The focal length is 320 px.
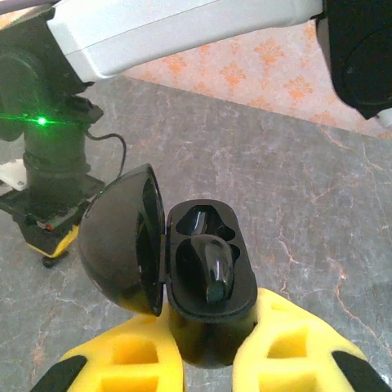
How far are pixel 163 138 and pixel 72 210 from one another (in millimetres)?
274

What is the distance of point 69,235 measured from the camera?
0.37 meters

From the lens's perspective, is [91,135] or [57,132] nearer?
[57,132]

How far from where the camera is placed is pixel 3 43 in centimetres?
23.5

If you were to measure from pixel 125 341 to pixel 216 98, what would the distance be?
2.186ft

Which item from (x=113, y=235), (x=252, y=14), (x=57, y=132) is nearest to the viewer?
(x=113, y=235)

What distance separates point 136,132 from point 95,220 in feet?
1.82

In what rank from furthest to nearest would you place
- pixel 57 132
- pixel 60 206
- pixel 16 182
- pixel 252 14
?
pixel 16 182 → pixel 60 206 → pixel 57 132 → pixel 252 14

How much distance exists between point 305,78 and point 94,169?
444 millimetres

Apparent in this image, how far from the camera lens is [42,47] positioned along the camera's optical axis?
0.23 metres

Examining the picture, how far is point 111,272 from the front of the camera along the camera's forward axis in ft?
0.20

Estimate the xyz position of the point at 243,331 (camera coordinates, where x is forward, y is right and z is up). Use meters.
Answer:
(0.069, 0.010, -0.029)

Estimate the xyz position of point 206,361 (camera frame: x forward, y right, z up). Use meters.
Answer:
(0.075, 0.002, -0.039)

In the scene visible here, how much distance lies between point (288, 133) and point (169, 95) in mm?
269

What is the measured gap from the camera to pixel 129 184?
0.251ft

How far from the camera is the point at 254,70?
26.35 inches

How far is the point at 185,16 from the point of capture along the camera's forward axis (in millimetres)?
211

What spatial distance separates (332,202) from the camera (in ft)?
1.59

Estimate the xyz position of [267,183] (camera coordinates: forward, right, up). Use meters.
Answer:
(0.512, 0.115, 0.020)

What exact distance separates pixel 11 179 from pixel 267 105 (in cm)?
53.4

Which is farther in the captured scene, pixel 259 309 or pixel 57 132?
pixel 57 132

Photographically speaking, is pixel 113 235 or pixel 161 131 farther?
pixel 161 131

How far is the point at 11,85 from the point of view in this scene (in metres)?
0.25
